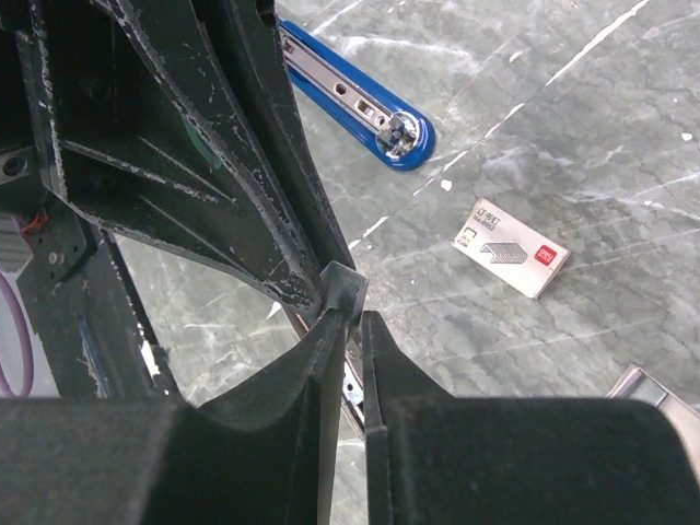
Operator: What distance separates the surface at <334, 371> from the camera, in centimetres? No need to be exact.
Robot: 11
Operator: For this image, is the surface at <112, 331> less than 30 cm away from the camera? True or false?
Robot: False
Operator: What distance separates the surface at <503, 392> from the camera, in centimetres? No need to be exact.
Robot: 26
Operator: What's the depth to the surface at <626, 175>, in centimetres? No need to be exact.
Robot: 23
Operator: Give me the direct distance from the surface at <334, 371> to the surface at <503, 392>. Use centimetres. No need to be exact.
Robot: 18
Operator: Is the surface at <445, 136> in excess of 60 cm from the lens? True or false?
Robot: False
